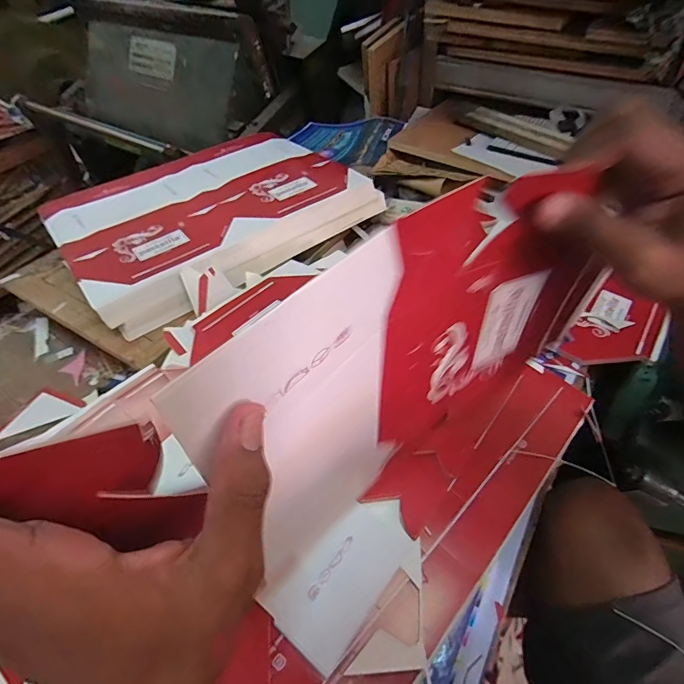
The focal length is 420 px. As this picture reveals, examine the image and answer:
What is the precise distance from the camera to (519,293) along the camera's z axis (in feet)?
1.011

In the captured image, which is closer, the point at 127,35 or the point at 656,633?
the point at 656,633

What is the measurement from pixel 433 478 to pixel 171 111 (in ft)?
4.489

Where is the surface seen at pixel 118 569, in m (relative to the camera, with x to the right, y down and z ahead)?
(-0.072, 0.074, 0.137)

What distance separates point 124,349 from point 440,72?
102.1cm

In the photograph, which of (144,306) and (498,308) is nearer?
(498,308)

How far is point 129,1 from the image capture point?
1.339 m

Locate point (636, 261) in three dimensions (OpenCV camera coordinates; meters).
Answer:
(0.166, -0.045, 0.238)

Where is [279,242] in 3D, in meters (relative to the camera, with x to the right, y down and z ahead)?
(-0.112, -0.181, 0.767)

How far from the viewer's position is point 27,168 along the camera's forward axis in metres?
1.701

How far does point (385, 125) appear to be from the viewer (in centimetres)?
107.6

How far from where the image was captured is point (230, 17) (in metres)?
1.114

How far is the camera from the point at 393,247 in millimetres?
201

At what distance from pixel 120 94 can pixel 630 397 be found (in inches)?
66.86

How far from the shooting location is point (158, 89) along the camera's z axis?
4.348 feet

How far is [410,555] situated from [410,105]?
1.106 metres

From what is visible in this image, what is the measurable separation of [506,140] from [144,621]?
1.040 meters

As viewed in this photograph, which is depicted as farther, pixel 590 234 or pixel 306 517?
pixel 306 517

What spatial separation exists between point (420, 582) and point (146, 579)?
306 millimetres

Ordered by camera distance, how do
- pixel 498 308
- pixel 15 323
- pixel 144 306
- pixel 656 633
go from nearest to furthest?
pixel 498 308, pixel 656 633, pixel 144 306, pixel 15 323

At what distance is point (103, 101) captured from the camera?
149.1 cm

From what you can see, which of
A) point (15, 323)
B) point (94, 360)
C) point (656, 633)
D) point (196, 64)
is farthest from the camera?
point (196, 64)

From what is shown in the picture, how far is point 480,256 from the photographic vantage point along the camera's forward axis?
262 millimetres
